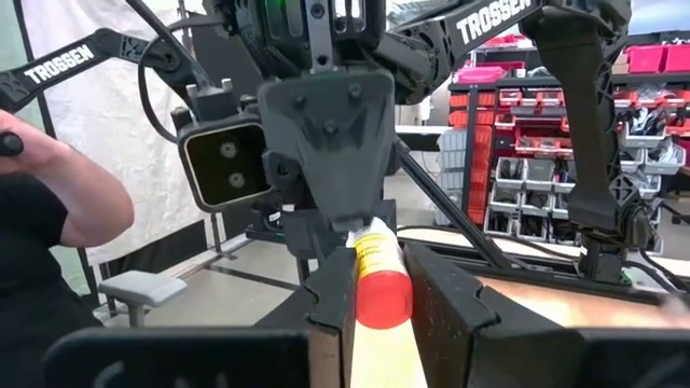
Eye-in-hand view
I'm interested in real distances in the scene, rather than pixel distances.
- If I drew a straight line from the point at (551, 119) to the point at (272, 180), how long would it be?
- The real-world distance between the point at (551, 119) and the point at (272, 180) is approximately 2.09m.
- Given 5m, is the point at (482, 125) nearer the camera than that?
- Yep.
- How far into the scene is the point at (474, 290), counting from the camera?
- The camera is separated from the point at (474, 290) by 0.07m.
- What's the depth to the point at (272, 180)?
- The camera is separated from the point at (272, 180) by 0.19m.
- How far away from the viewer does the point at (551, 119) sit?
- In this image, the depth of the point at (551, 119) is roughly 1.88m.
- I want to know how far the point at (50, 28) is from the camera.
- Looking through the camera, the point at (50, 28) is about 1.51m away.
